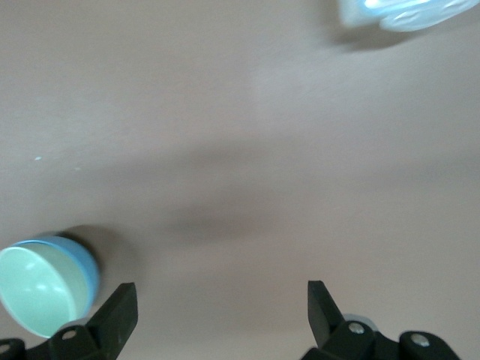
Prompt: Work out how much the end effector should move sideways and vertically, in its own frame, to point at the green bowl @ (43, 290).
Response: left by 27.9 centimeters, down by 13.1 centimeters

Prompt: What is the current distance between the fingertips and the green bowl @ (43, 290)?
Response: approx 39.6 centimeters

